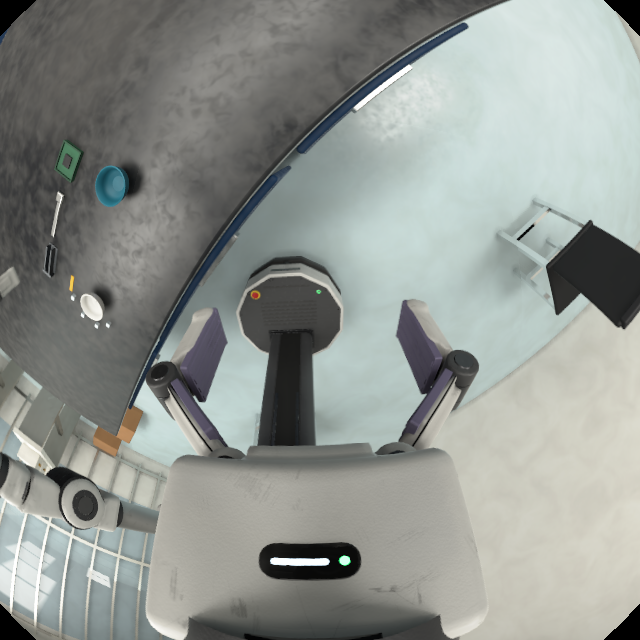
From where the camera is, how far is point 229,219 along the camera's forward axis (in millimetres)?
457

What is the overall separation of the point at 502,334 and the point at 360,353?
4.167 feet

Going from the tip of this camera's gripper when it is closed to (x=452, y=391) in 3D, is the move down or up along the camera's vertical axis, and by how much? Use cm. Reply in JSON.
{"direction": "down", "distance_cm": 2.7}

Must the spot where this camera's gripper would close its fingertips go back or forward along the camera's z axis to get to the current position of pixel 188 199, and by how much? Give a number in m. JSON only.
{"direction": "forward", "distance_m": 0.285}

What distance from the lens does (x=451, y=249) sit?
1365 mm

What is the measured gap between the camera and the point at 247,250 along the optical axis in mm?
1332

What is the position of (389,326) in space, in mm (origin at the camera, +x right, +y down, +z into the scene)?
(469, 44, 1695)

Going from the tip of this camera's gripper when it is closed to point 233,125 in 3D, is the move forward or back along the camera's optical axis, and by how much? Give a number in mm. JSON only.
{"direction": "forward", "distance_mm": 210}

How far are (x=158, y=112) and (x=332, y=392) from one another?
6.858ft

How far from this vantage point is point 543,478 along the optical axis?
1.315 m

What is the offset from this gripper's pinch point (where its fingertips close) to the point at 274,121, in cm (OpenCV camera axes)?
(-7.4, -34.5, 21.4)

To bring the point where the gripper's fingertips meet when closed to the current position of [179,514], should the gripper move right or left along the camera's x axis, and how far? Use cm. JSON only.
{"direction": "left", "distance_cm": 2.5}

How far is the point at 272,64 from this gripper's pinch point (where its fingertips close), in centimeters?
46.8

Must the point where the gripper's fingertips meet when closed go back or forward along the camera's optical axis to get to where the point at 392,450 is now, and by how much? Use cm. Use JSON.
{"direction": "back", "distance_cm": 7.2}

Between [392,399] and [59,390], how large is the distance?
248.6 cm

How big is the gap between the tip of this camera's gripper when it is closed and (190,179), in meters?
0.446

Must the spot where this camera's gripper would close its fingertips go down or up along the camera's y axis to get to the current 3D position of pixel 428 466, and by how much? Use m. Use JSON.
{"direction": "down", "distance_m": 0.032}

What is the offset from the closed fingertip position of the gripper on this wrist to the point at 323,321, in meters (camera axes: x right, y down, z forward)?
(0.023, 0.007, 1.189)

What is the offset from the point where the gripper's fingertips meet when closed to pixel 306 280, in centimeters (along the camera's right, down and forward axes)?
(-5.7, -18.3, 104.4)

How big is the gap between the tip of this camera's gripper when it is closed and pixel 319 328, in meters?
1.216
